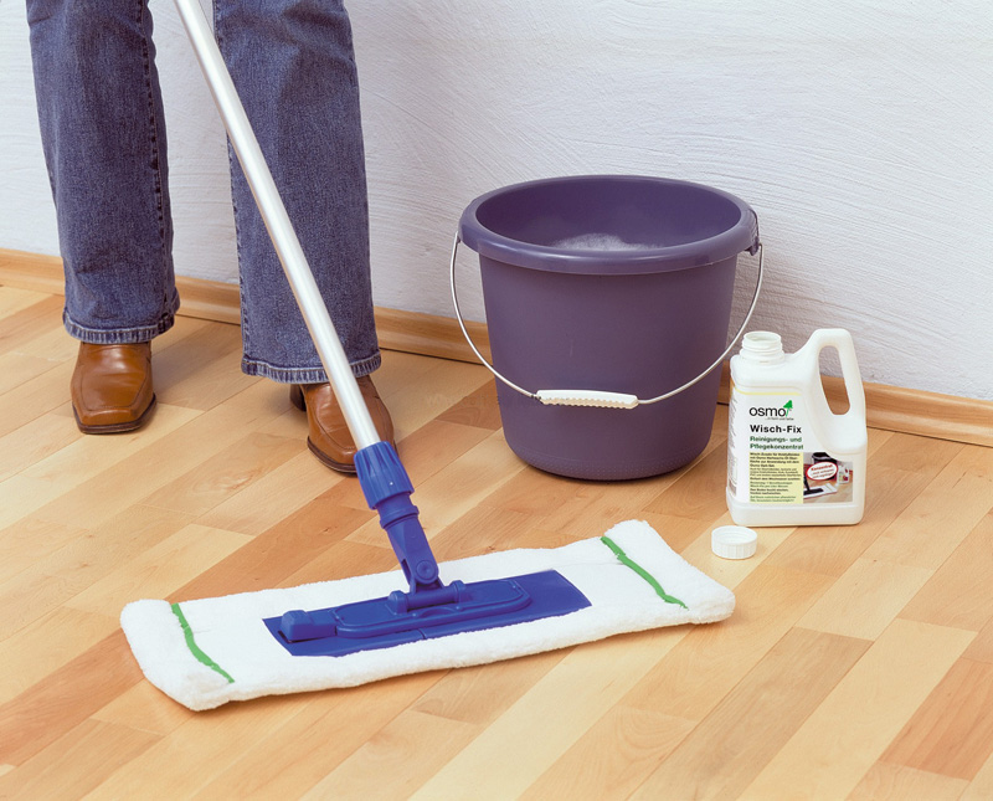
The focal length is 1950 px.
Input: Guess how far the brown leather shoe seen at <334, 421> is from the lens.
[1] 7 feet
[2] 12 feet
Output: 1
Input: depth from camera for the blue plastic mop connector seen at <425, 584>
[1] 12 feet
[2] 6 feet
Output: 2
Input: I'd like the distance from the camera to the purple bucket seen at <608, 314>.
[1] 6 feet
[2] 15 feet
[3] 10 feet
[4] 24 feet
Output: 1
